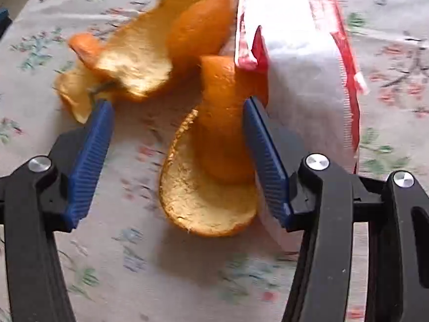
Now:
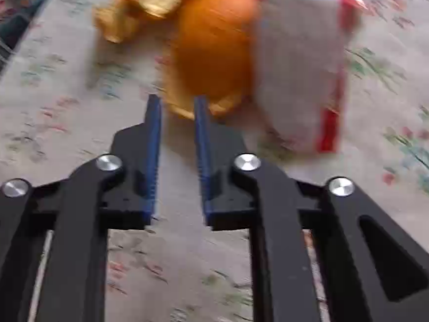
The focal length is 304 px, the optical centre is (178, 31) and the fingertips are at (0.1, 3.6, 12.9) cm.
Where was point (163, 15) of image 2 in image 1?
[147, 94]
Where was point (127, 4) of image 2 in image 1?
[101, 79]
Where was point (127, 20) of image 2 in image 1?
[100, 96]
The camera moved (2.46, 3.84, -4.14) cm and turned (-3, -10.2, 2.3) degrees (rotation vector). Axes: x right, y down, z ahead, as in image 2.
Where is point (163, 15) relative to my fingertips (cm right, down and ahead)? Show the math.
In image 1: (147, 94)
Lens distortion: small
With the camera's turn undone = (147, 94) rotated by (3, 10.2, -2.3) degrees = (204, 78)
Disparity in y = 78 - 15 = 63 px
Pixels from centre = 78 - 31 = 47 px
Depth = (focal length * move down - pixels from centre * move ahead) / disparity = (304 * 3.84 - 47 * (-4.14)) / 63 = (1167.36 - (-194.58)) / 63 = 1361.94 / 63 = 21.6 cm
Right of the camera = (x - centre x) * depth / focal length = (163 - 178) * 21.6 / 304 = -1.1 cm
Down from the camera = (y - centre y) * depth / focal length = (15 - 31) * 21.6 / 304 = -1.1 cm
From the fingertips = (right, down, depth) - fingertips = (-1.1, -1.1, 21.6) - (0.1, 3.6, 12.9) = (-1.2, -4.7, 8.7) cm
Would closing now pinch that exact spot? no
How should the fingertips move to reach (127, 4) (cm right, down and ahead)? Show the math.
In image 1: (101, 79)
Lens distortion: small
With the camera's turn undone = (101, 79) rotated by (3, 10.2, -2.3) degrees = (159, 64)
Disparity in y = 64 - 4 = 60 px
Pixels from centre = 64 - 31 = 33 px
Depth = (focal length * move down - pixels from centre * move ahead) / disparity = (304 * 3.84 - 33 * (-4.14)) / 60 = (1167.36 - (-136.62)) / 60 = 1303.98 / 60 = 21.7 cm
Right of the camera = (x - centre x) * depth / focal length = (127 - 178) * 21.7 / 304 = -3.6 cm
Down from the camera = (y - centre y) * depth / focal length = (4 - 31) * 21.7 / 304 = -1.9 cm
From the fingertips = (right, down, depth) - fingertips = (-3.6, -1.9, 21.7) - (0.1, 3.6, 12.9) = (-3.7, -5.5, 8.8) cm
Would closing now pinch that exact spot? no
